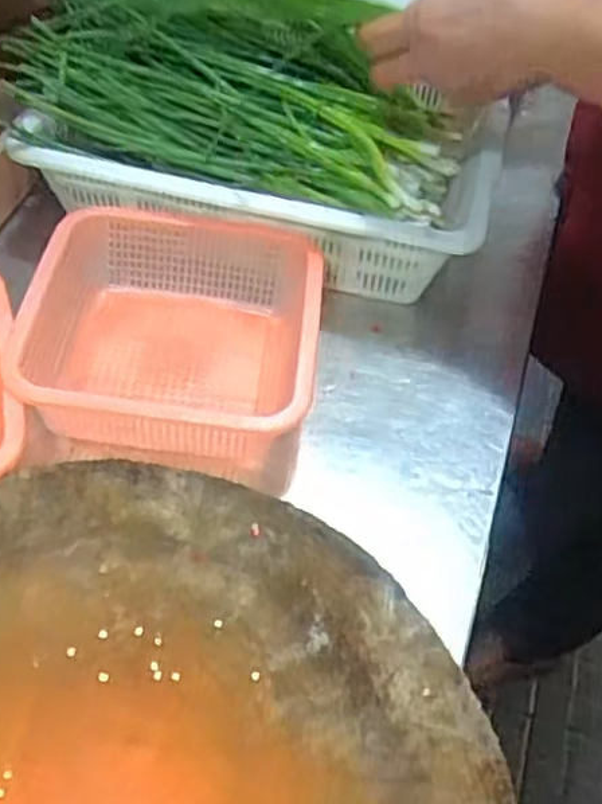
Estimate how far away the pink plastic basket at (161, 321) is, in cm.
63.2
